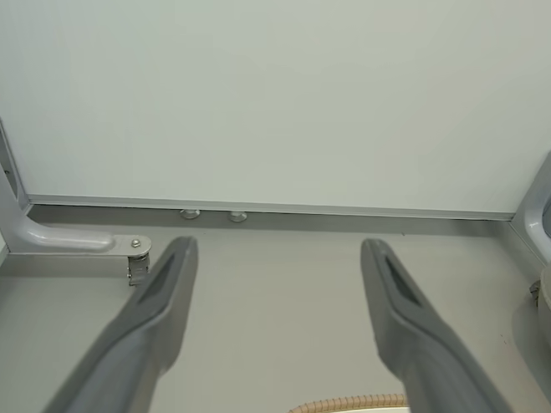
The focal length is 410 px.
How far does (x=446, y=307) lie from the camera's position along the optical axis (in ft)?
2.43

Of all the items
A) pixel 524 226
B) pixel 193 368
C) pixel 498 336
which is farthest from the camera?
pixel 524 226

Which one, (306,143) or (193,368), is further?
(306,143)

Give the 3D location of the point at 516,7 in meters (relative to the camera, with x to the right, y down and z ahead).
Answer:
(0.360, -0.298, 0.644)

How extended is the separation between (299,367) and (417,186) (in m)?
0.43

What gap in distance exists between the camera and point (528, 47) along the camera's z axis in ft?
2.22

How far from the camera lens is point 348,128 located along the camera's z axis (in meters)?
0.73

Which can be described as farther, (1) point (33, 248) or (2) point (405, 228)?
(2) point (405, 228)

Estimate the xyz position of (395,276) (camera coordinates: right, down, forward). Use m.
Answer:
(0.030, 0.017, 0.100)

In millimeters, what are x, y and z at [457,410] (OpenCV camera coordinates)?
(31, 35, 66)

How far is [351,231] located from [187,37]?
0.51 metres

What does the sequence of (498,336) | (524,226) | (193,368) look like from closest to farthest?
1. (193,368)
2. (498,336)
3. (524,226)

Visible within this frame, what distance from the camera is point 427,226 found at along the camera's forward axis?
3.105 feet

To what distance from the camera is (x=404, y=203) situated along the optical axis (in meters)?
0.83

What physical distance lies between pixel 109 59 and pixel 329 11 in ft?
1.11

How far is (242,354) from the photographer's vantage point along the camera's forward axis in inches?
24.35

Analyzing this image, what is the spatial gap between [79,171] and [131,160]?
10.3 cm

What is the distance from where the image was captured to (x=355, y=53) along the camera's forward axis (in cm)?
66.5

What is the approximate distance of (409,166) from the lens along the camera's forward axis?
786 millimetres

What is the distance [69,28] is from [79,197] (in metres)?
0.30

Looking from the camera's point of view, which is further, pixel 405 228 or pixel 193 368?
pixel 405 228

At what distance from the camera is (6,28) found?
0.61 m

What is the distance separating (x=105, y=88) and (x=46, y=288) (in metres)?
0.36
